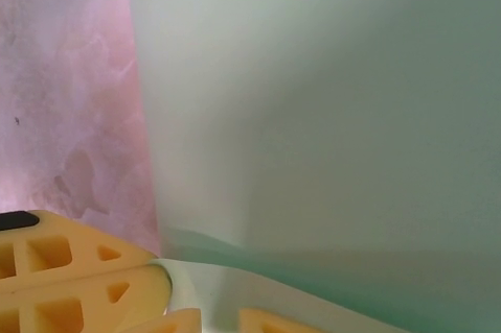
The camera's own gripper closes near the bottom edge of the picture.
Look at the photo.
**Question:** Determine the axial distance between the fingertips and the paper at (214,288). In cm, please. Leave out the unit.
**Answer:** 0.8

